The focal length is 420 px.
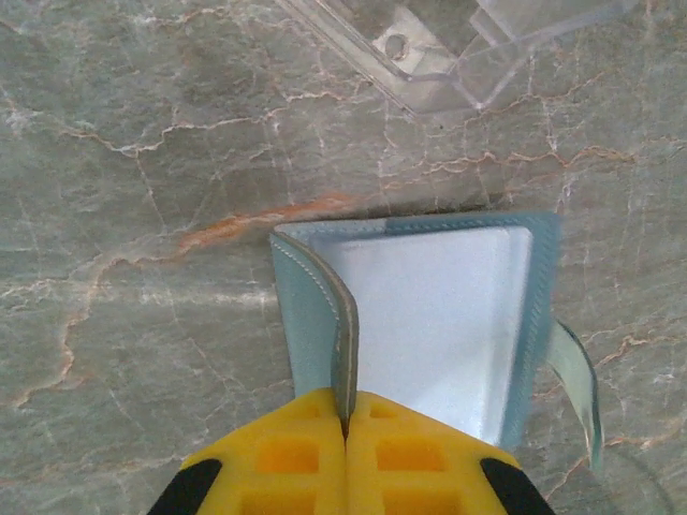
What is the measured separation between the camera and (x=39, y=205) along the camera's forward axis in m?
0.111

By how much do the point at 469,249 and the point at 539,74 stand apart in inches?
2.40

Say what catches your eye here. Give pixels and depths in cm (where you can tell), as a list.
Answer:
- clear plastic rack (451, 43)
- teal card holder (441, 311): 15.6 cm

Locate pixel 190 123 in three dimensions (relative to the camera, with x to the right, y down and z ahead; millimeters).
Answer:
(-43, -35, 113)

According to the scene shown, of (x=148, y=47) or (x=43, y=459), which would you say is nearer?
(x=148, y=47)

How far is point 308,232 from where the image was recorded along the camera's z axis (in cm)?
13.3

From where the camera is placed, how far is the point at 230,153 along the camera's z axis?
11.9 cm

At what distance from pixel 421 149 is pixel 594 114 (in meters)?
0.065

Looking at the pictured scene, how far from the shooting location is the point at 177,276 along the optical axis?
128 millimetres

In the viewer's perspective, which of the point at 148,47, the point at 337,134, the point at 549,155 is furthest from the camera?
the point at 549,155

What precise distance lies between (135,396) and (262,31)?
0.396 feet

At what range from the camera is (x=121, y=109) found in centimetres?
10.8

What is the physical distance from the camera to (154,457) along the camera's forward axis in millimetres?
151

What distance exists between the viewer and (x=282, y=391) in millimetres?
154

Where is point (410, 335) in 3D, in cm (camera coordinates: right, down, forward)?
(2.3, 3.0, 15.6)

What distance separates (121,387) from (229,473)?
9.7cm

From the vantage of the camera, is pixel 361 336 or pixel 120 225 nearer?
pixel 120 225

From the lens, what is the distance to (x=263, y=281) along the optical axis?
13.6 centimetres
